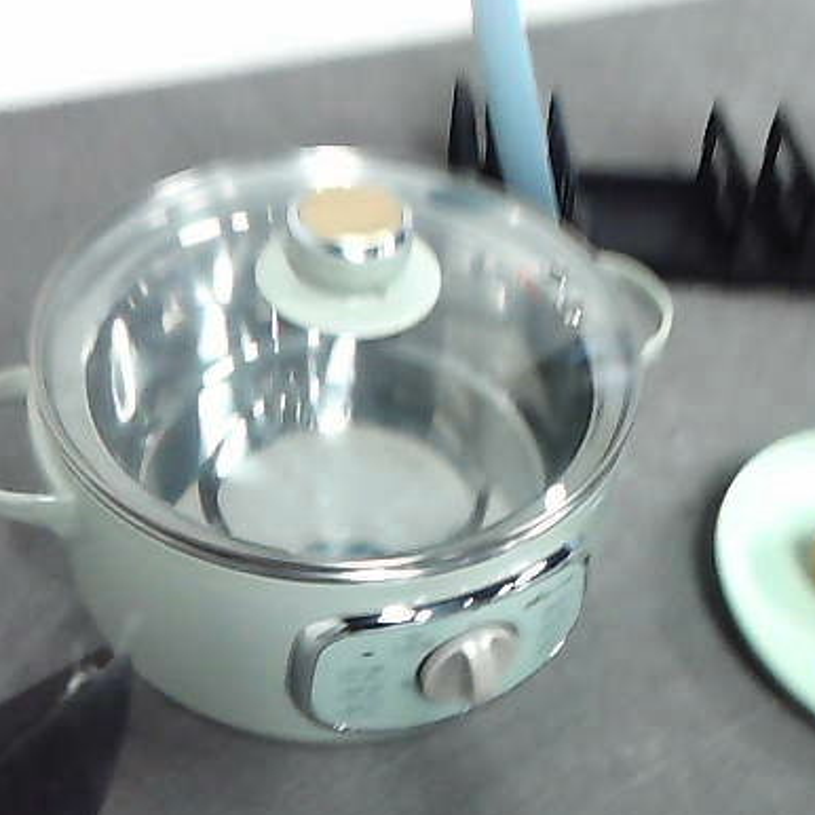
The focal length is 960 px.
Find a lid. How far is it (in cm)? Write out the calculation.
Location: (391, 317)
Edges: (43, 293), (620, 440)
Span in the image = √((620 − 43)² + (440 − 293)²) = 595 px
Physical span ≈ 23.6 cm
Distance from the camera = focal length × physical span ÷ span in the image = 960 × 23.6 ÷ 595 = 38.1 cm
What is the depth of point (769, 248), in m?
0.683
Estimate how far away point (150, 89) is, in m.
0.764
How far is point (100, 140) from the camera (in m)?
0.709
